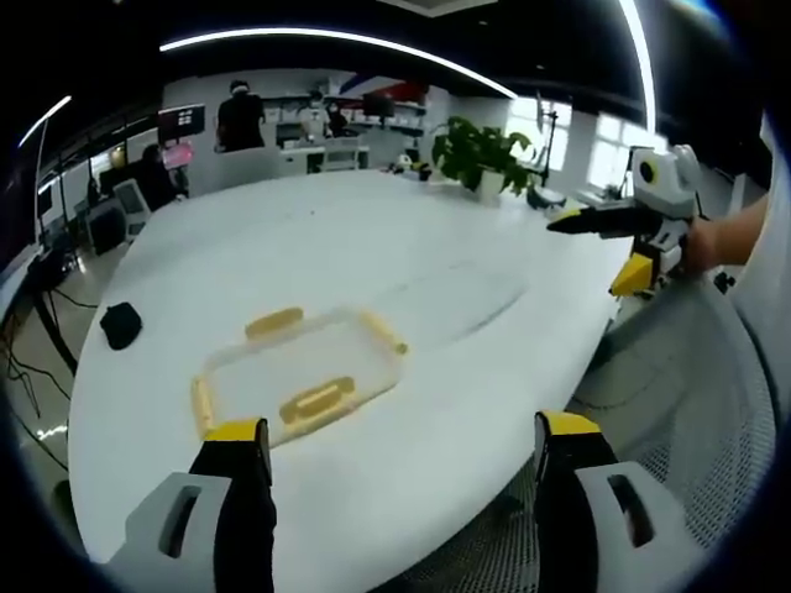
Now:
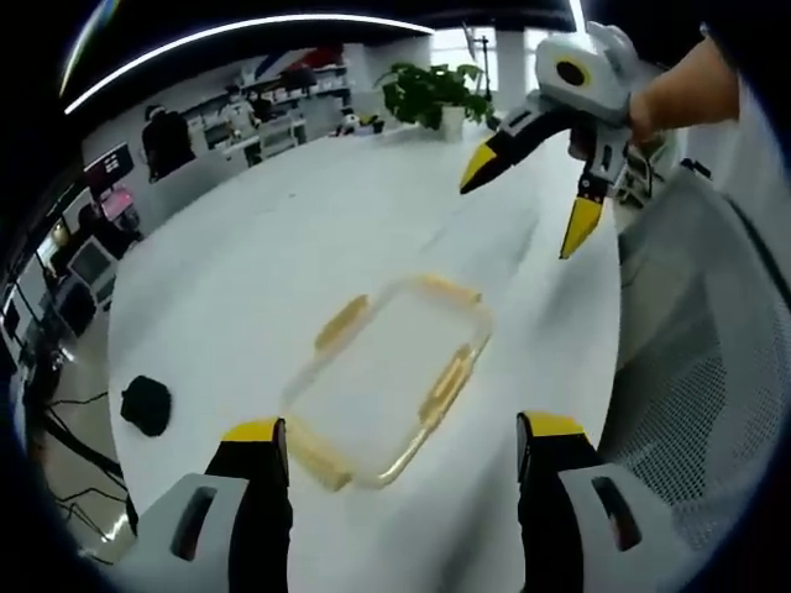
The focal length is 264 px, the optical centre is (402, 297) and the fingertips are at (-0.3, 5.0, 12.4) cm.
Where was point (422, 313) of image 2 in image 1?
[348, 343]
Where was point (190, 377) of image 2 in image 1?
[162, 318]
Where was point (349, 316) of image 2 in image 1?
[282, 321]
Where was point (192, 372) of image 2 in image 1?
[164, 315]
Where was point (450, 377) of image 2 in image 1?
[319, 397]
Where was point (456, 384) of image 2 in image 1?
[331, 409]
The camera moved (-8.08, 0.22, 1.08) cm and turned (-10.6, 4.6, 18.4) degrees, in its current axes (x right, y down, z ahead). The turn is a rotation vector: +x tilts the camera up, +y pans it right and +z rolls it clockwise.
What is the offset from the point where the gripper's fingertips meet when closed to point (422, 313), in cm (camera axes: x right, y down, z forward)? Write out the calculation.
Same point in image 1: (348, 343)
Lens distortion: small
Corrected for the turn = (348, 343) rotated by (10.6, -4.6, -18.4) degrees = (337, 313)
Shift in x = 337 − 422 = -85 px
Pixels from centre = 337 − 402 = -65 px
Depth = (focal length × move right − pixels from centre × move ahead) / shift = (264 × (-8.08) − (-65) × 1.08) / (-85) = (-2133.12 − (-70.2)) / (-85) = -2062.92 / (-85) = 24.3 cm
Right of the camera = (x − centre x) × depth / focal length = (422 − 402) × 24.3 / 264 = 1.8 cm
Down from the camera = (y − centre y) × depth / focal length = (313 − 297) × 24.3 / 264 = 1.5 cm
Offset = (right, down, depth) − fingertips = (1.8, 1.5, 24.3) − (-0.3, 5.0, 12.4) = (2.1, -3.5, 11.9) cm
Between the fingers? no
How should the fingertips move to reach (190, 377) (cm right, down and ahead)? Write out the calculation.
Same point in image 1: (162, 318)
Lens distortion: too large to triangulate
Depth by eye ≈ 20.6 cm
Right of the camera ≈ -22.9 cm
Down from the camera ≈ 8.6 cm
Offset = (right, down, depth) − fingertips = (-22.9, 8.6, 20.6) − (-0.3, 5.0, 12.4) = (-22.6, 3.6, 8.2) cm
Between the fingers? no
